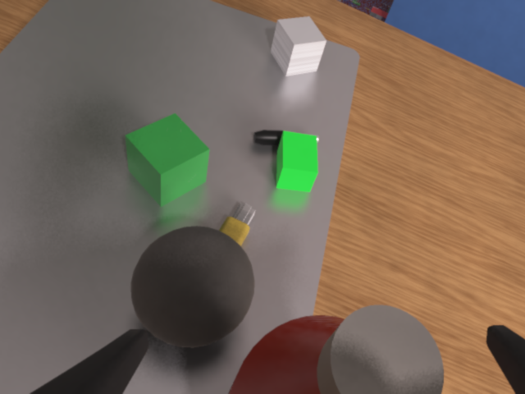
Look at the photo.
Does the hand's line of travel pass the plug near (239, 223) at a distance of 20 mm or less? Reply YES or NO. NO.
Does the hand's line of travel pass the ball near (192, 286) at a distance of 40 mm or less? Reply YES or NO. NO.
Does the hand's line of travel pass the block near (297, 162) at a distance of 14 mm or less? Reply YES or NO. NO.
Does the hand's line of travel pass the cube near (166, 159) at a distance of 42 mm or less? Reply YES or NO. NO.
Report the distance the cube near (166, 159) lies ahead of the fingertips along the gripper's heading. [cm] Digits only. 17.8
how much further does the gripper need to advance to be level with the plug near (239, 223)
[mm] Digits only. 184
